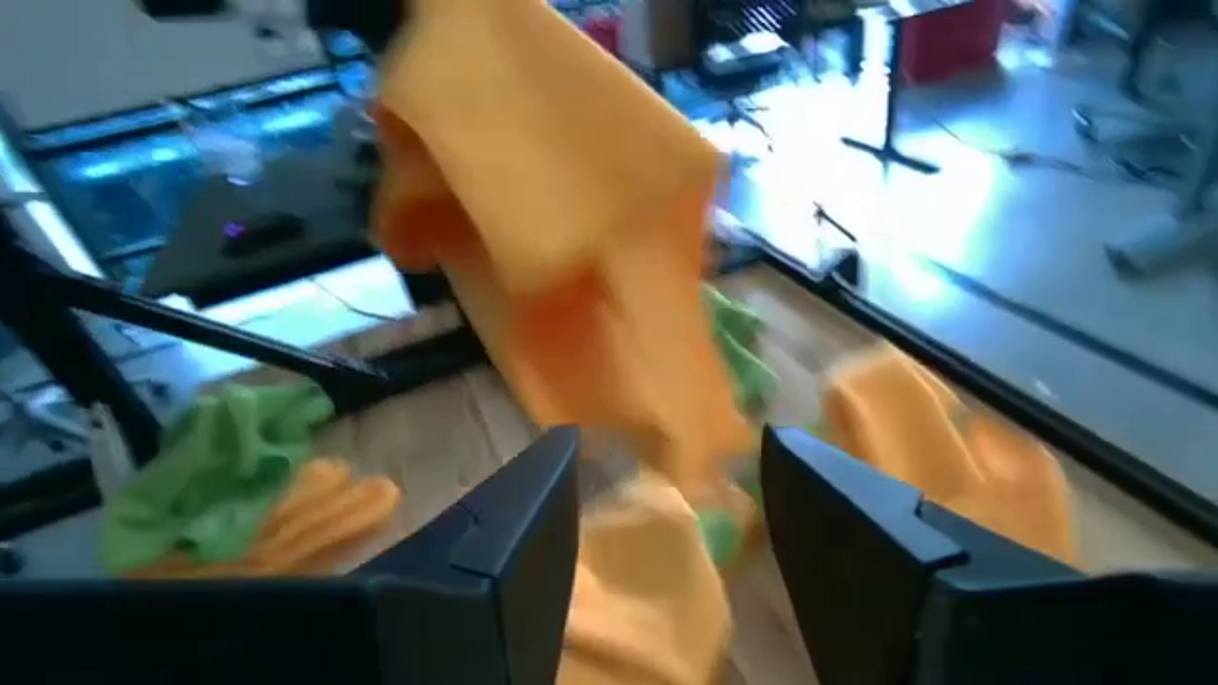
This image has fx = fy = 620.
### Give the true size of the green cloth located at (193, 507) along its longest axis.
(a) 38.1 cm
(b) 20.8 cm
b

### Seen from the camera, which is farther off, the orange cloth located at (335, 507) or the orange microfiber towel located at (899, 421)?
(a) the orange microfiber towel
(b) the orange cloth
b

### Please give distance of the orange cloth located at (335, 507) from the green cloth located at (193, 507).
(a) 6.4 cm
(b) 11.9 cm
b

